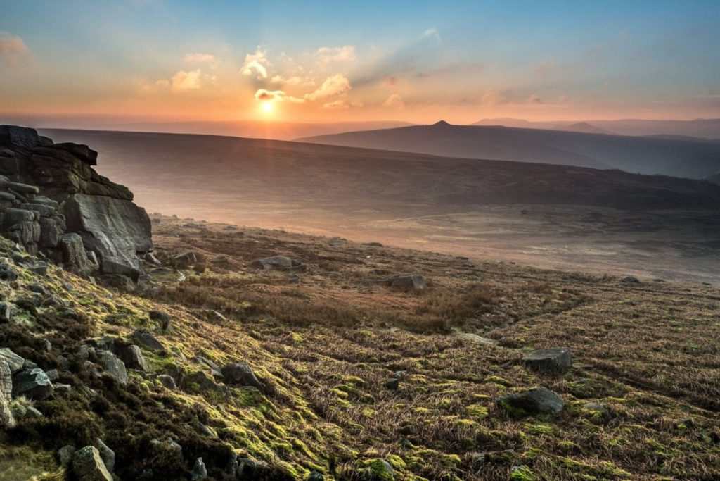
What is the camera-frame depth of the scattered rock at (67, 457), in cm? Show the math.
Opposite edges: (66, 445), (66, 466)
Actual size across the view ≈ 29.1 cm
Size in the image = 466 - 445 = 21 px
Focal length ≈ 440 px
Distance from the camera = focal length × actual size / size in the image = 440 × 29.1 / 21 = 609.7 cm
